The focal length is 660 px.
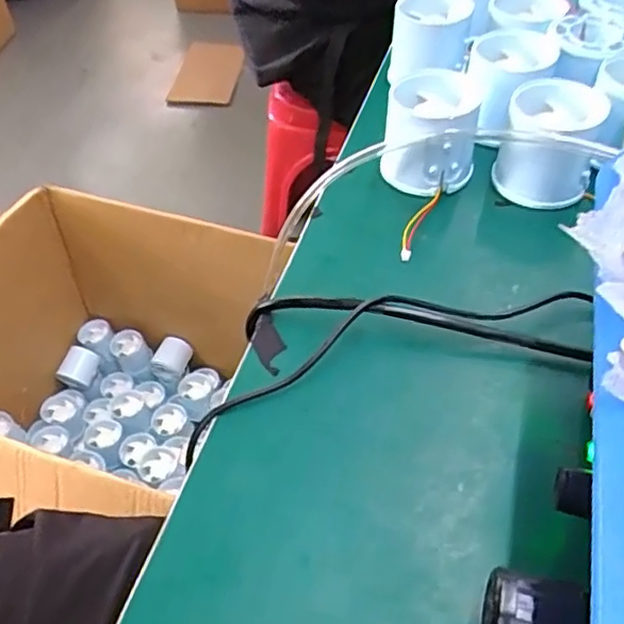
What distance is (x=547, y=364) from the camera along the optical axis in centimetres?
30.9

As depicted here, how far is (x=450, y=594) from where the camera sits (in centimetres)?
23.9

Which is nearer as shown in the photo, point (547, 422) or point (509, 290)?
point (547, 422)

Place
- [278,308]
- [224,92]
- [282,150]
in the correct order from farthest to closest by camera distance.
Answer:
1. [224,92]
2. [282,150]
3. [278,308]

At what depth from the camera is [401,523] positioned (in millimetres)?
258

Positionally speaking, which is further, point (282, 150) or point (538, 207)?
point (282, 150)

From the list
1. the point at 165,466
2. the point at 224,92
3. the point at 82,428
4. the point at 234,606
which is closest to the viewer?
the point at 234,606

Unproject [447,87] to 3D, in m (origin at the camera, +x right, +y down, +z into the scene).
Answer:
(0.078, -0.129, 0.381)

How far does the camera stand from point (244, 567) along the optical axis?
251 mm

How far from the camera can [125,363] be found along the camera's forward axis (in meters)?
1.068

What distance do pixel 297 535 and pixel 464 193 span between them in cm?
22.8

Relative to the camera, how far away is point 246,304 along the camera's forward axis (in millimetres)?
954

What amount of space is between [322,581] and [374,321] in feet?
0.396

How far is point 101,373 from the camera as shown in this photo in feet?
3.501

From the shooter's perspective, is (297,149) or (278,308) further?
(297,149)

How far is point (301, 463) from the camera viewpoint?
275mm

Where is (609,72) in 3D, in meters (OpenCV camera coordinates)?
(0.176, -0.142, 0.393)

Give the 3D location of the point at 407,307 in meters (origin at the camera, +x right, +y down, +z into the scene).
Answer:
(0.045, -0.002, 0.313)

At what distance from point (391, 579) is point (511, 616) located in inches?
2.16

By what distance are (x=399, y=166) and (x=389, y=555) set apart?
8.58 inches

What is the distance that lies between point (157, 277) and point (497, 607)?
0.832 metres

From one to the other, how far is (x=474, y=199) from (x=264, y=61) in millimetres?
638

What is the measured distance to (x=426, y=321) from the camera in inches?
12.34
